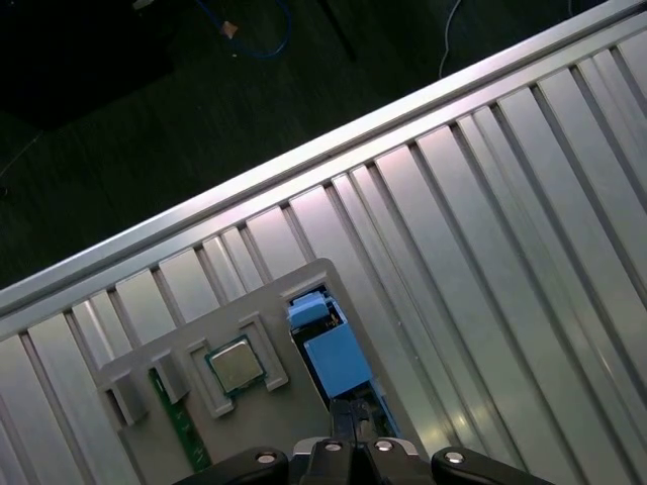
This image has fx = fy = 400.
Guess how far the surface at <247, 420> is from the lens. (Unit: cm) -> 31.1
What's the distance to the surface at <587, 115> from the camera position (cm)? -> 34.0
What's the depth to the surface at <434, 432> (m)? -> 0.321
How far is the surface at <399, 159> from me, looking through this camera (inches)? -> 13.2
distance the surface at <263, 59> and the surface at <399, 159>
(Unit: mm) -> 989
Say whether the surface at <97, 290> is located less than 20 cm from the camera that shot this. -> no
